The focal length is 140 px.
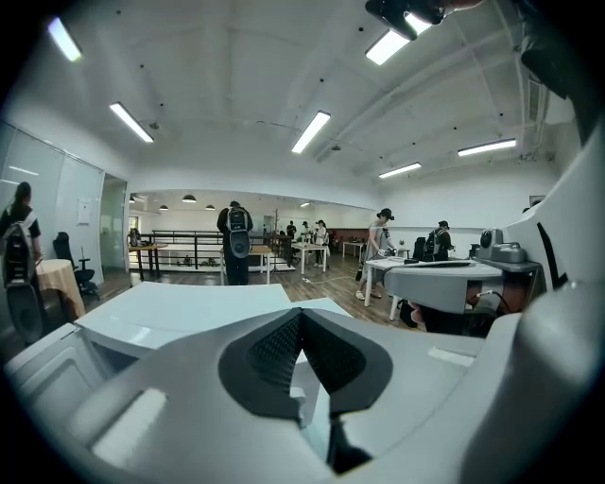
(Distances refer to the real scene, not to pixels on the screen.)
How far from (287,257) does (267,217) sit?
1.58 meters

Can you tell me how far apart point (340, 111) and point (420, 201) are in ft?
12.49

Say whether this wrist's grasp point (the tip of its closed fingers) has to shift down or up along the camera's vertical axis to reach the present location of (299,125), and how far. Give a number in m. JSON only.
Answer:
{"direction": "up", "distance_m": 2.616}

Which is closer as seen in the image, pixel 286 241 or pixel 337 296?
pixel 337 296

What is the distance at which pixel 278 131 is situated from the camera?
9.697 feet

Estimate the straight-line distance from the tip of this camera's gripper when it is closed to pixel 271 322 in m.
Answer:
0.04

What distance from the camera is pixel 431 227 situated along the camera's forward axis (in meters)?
3.57

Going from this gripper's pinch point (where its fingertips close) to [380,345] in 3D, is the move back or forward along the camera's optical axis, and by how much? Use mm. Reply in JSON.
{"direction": "back", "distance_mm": 60}

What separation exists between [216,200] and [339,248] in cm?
492.0

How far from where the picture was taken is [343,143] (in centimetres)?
312.2

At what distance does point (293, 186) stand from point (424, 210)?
4.28 meters

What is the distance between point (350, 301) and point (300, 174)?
359.5 cm

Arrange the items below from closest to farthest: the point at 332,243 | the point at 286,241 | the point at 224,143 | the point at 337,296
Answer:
the point at 337,296, the point at 224,143, the point at 286,241, the point at 332,243

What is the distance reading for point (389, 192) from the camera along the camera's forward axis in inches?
192.30

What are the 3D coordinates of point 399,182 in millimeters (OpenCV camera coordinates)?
(3607, -2061, 4491)

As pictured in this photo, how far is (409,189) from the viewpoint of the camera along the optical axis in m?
4.16

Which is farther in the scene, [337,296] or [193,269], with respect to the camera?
[193,269]

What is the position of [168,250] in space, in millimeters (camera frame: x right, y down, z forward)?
(-3542, 310, 2976)

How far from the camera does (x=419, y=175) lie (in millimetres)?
3828

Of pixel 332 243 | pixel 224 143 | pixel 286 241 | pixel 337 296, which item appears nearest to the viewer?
pixel 337 296

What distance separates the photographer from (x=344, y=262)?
516.5 centimetres

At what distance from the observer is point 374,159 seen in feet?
12.06

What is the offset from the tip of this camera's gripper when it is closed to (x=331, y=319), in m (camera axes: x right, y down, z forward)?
(0.012, 0.000, -0.024)

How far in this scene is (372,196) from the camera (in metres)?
5.15

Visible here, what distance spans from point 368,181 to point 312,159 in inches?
94.59

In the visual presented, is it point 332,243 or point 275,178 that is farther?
point 332,243

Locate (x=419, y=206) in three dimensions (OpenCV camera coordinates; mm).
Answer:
(3903, -1064, 3910)
